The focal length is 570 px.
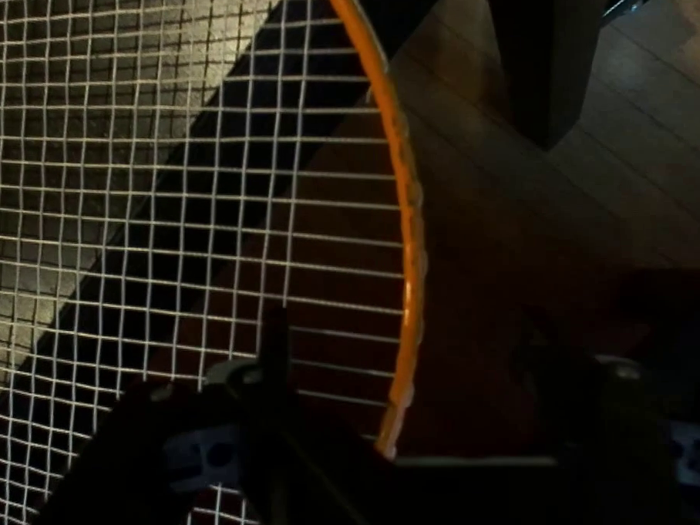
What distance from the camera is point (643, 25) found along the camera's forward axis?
82.7cm

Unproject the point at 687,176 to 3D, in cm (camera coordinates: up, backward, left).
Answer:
(11.8, -81.5, -45.7)

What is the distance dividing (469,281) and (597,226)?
0.645ft

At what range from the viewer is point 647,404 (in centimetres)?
11.3

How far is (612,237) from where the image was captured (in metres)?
0.844

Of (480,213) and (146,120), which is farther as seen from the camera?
(480,213)

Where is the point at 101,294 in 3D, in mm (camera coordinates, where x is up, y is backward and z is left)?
(-12, -206, 93)

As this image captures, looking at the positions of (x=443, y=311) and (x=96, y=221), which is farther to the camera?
(x=443, y=311)

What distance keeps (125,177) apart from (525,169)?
2.518ft

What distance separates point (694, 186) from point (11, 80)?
84.4 centimetres

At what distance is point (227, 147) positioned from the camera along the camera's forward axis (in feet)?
0.624

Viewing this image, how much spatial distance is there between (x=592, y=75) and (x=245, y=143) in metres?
0.797

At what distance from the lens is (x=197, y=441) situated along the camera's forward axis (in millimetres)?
111

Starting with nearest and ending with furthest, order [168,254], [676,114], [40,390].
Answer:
[168,254], [40,390], [676,114]

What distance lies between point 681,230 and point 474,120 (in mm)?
327

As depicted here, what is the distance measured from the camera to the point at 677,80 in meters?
0.817

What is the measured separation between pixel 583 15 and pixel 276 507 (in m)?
0.443

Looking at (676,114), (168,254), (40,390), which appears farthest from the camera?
(676,114)

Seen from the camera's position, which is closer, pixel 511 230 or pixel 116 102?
pixel 116 102

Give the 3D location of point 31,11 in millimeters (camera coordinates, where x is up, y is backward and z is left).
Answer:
(101, -218, 127)

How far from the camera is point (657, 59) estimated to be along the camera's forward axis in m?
0.823

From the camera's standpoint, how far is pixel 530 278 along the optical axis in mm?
879

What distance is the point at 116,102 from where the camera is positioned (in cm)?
20.4
